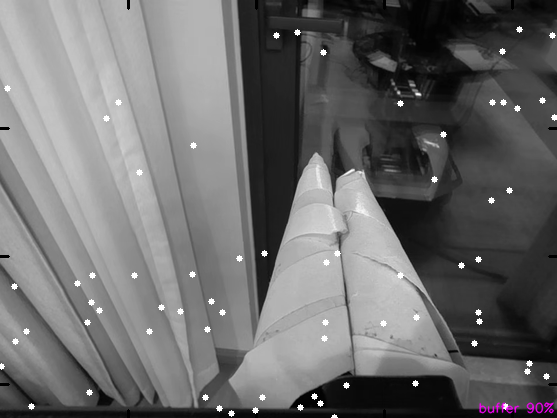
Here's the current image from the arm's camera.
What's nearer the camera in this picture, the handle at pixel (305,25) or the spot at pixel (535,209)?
The handle at pixel (305,25)
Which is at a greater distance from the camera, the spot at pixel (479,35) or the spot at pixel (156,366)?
The spot at pixel (156,366)
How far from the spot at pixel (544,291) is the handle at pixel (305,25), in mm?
1002 millimetres
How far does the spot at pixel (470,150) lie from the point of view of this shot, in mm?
761 millimetres
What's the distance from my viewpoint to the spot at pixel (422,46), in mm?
638 millimetres
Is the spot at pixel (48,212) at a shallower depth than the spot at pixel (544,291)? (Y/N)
Y
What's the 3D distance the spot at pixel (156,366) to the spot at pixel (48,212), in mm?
455 millimetres
